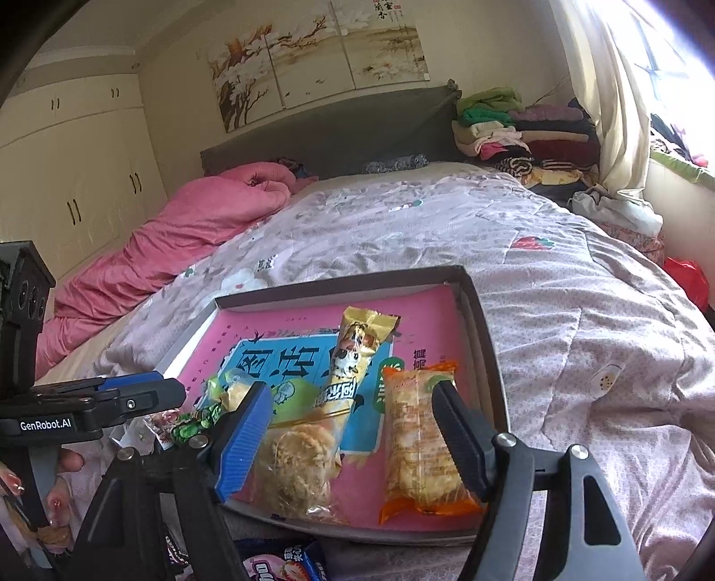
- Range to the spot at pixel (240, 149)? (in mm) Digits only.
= 1882
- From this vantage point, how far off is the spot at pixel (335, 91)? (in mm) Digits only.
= 1663
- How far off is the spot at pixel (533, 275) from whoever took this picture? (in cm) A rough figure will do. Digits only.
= 25
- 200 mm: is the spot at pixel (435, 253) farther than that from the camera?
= Yep
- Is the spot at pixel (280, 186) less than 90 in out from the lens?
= Yep
